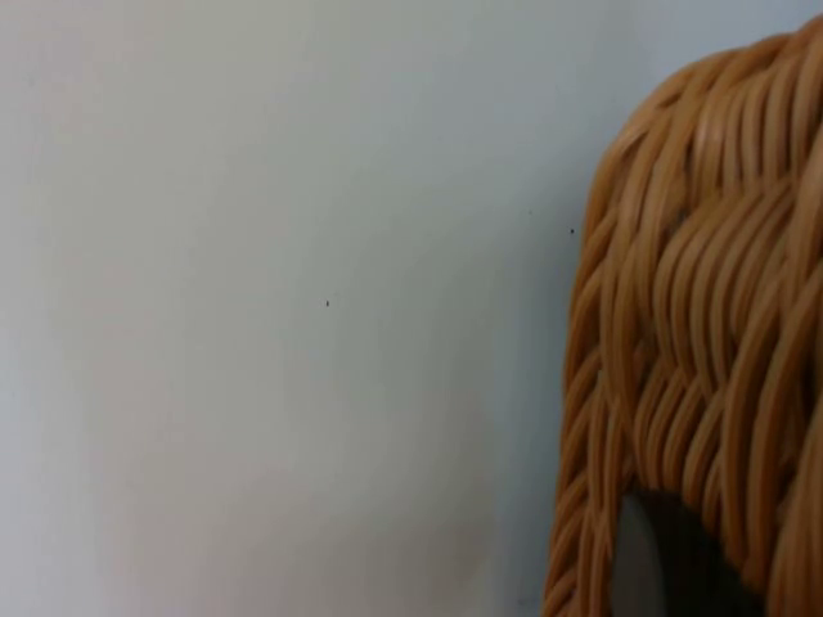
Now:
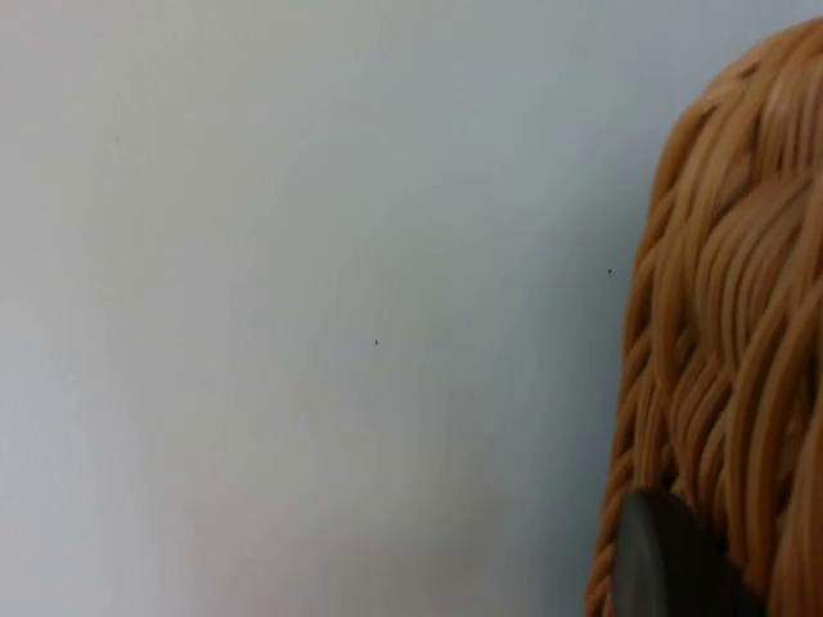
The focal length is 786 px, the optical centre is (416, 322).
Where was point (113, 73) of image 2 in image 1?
[56, 33]
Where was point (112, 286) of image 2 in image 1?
[59, 257]
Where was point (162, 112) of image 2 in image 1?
[109, 74]
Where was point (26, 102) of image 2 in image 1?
out of view
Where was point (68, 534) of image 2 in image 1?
[18, 514]
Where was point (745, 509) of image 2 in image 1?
on the gripper
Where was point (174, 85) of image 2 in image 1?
[121, 46]
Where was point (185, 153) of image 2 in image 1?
[135, 118]
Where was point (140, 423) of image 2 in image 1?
[92, 400]
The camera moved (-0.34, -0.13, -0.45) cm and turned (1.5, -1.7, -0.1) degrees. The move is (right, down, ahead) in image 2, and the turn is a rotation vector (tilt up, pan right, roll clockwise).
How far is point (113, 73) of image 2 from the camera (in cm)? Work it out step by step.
Same point in image 1: (56, 33)
Lens distortion: small
With the camera's turn undone = (56, 33) rotated by (-1.5, 1.7, 0.1) degrees = (87, 59)
Disparity in x = 87 - 113 = -26 px
Pixels from centre = 87 - 416 = -329 px
Depth = (focal length · move right - pixels from centre · move ahead) / disparity = (786 · (-0.34) - (-329) · (-0.45)) / (-26) = (-267.24 - 148.05) / (-26) = -415.29 / (-26) = 16.0 cm
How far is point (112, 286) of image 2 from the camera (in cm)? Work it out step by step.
Same point in image 1: (59, 257)
Lens distortion: small
With the camera's turn undone = (59, 257) rotated by (-1.5, 1.7, 0.1) degrees = (87, 278)
Disparity in x = 87 - 112 = -25 px
Pixels from centre = 87 - 416 = -329 px
Depth = (focal length · move right - pixels from centre · move ahead) / disparity = (786 · (-0.34) - (-329) · (-0.45)) / (-25) = (-267.24 - 148.05) / (-25) = -415.29 / (-25) = 16.6 cm
